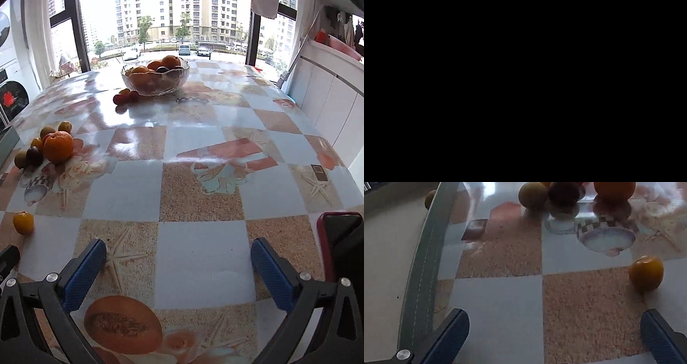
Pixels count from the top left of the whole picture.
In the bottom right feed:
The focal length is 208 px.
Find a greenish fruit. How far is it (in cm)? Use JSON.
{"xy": [532, 193], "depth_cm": 17.5}
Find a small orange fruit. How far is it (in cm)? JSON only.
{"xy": [646, 273], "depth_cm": 11.7}
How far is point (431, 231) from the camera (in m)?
0.148
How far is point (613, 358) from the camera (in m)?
0.101
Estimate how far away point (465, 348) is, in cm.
10.9
